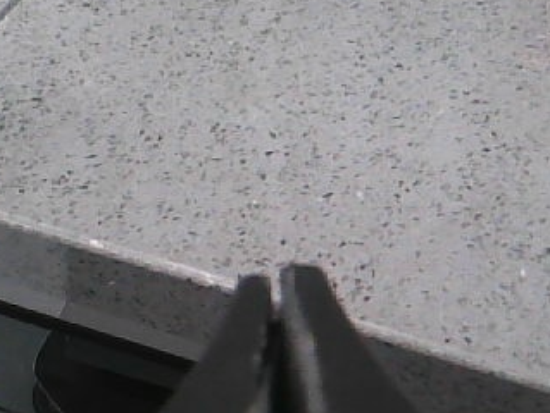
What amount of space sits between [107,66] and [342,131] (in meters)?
0.10

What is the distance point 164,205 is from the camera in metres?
0.28

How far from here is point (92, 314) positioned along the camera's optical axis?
30.3 centimetres

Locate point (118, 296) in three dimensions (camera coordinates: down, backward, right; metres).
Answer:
(0.029, -0.286, -0.052)

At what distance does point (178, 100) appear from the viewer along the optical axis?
1.027 ft

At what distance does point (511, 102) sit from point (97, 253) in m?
0.15

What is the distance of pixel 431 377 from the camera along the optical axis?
0.25 meters

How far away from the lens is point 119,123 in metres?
0.31

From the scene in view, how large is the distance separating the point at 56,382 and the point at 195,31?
0.18 meters

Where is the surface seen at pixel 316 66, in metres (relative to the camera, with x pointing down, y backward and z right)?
(-0.054, -0.323, 0.016)

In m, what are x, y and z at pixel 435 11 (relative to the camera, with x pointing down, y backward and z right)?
(-0.080, -0.342, 0.066)

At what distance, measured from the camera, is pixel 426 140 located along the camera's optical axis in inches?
11.61

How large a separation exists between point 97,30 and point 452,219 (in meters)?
0.17

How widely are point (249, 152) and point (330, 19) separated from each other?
3.14 inches

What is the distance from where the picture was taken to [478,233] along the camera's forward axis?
0.881 feet

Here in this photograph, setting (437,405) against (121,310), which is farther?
(121,310)

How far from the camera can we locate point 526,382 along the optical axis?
0.24 meters

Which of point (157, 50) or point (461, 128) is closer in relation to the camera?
point (461, 128)

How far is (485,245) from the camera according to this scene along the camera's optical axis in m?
0.27

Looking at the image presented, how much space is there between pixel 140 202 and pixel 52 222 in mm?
29

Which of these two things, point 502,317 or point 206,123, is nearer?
point 502,317

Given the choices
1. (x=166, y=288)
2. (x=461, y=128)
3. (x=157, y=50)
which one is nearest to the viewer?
(x=166, y=288)

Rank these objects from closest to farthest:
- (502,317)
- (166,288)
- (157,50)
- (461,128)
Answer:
(502,317) → (166,288) → (461,128) → (157,50)
